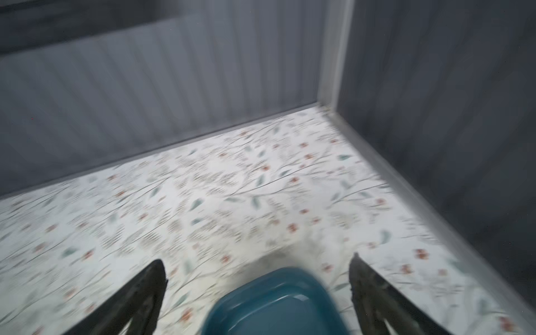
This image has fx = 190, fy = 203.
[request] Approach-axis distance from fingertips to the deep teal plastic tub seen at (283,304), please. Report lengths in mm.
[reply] The deep teal plastic tub seen at (283,304) is 91 millimeters ahead.
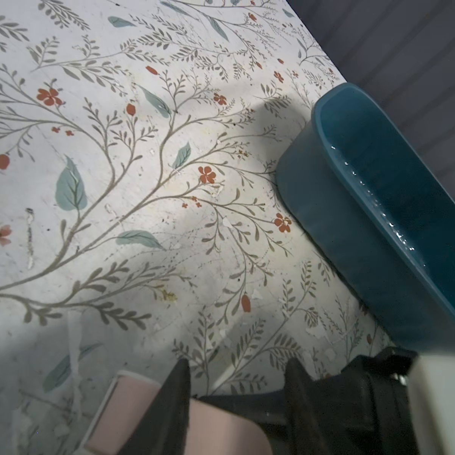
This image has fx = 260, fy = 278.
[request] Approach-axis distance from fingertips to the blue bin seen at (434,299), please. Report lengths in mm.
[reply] The blue bin seen at (434,299) is 73 millimeters ahead.
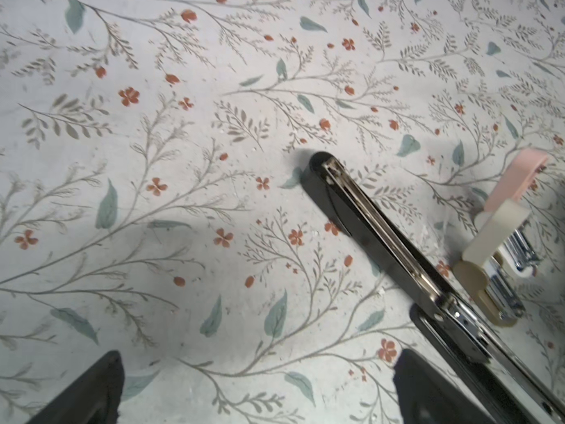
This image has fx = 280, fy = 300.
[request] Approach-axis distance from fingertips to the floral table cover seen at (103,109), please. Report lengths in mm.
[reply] The floral table cover seen at (103,109) is 171 millimeters ahead.
